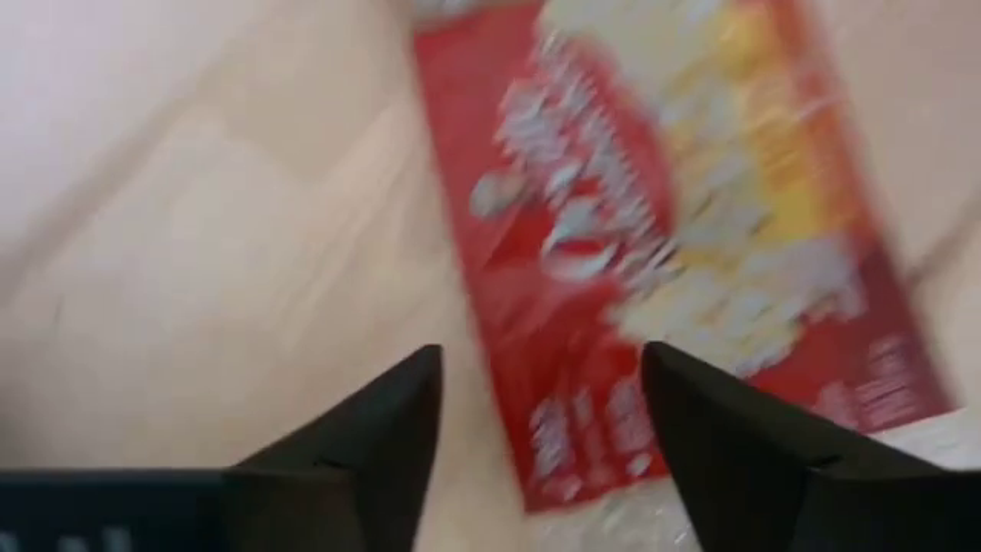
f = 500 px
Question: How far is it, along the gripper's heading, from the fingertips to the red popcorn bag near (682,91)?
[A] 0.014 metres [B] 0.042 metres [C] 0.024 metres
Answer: B

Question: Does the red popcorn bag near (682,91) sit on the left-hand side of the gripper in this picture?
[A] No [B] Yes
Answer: A

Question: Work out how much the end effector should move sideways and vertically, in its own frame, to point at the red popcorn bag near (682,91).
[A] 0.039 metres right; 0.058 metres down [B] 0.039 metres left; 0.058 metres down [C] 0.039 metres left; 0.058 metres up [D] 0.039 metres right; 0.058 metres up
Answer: D

